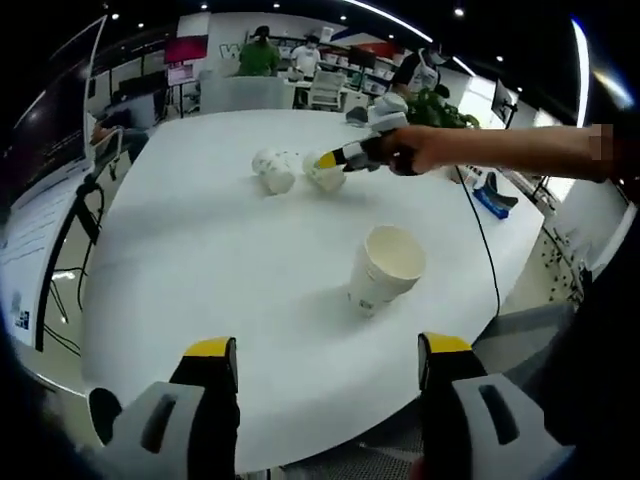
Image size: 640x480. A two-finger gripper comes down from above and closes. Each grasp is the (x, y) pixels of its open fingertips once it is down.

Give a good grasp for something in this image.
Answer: [[353, 246], [416, 289]]

